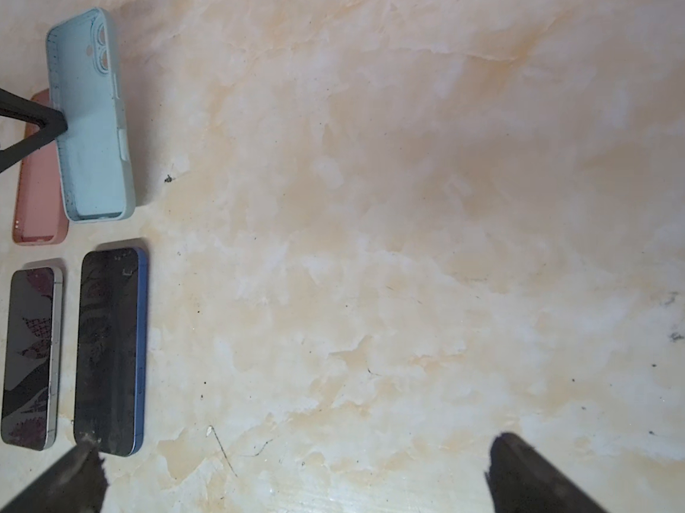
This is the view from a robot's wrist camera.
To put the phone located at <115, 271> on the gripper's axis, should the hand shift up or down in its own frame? down
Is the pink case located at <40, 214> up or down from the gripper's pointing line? down
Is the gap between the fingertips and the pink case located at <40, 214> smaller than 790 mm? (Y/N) Y
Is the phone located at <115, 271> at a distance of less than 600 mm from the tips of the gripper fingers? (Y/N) Y
